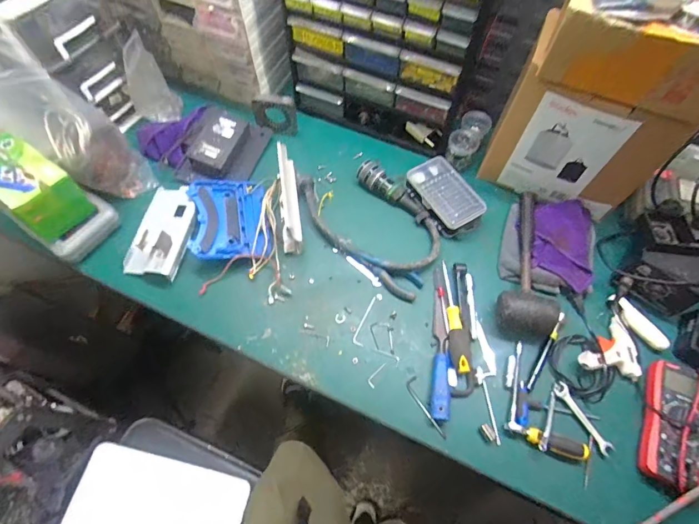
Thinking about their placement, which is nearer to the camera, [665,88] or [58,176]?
[665,88]

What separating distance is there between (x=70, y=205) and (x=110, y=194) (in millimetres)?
94

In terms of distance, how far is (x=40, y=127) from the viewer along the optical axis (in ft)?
2.358

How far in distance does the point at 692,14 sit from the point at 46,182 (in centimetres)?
94.2

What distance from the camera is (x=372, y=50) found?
27.92 inches

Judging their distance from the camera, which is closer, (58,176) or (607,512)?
(607,512)

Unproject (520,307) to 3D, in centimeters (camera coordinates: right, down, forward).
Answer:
(28.5, 7.7, 65.0)

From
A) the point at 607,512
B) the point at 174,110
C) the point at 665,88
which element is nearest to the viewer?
the point at 665,88

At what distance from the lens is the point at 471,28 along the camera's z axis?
593 mm

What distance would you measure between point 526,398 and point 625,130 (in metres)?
0.445

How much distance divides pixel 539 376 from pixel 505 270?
0.199 metres

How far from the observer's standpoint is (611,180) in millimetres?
866

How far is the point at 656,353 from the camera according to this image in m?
0.674

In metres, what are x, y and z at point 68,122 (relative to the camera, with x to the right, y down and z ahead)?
(-0.528, -0.261, 0.730)

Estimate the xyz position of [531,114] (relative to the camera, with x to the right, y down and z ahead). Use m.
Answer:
(0.308, -0.250, 0.660)

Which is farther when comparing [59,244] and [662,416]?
[59,244]

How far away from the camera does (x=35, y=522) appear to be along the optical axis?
89.8 cm

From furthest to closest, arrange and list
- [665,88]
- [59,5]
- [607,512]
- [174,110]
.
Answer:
[174,110], [59,5], [607,512], [665,88]

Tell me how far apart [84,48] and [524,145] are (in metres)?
0.838

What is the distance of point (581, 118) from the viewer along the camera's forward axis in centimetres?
60.4

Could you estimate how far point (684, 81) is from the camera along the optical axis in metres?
0.503

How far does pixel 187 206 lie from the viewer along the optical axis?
0.768 metres

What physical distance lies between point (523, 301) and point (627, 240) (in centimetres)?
26.2
